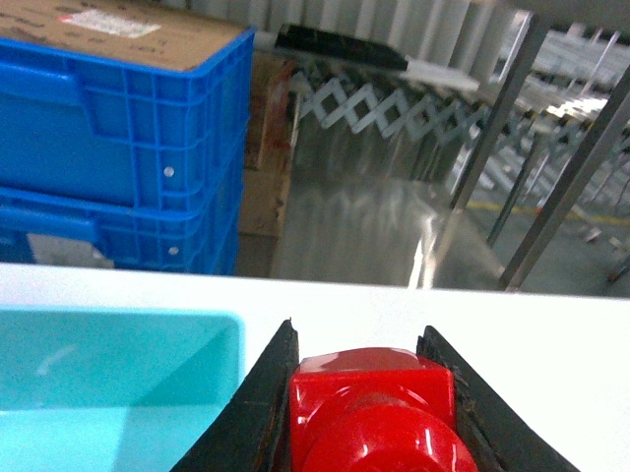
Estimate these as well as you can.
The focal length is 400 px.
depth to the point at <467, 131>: 55.8 in
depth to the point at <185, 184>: 17.2 in
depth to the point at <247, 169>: 34.9 in
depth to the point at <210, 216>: 22.8 in
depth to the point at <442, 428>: 2.6 in
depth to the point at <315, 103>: 50.7 in
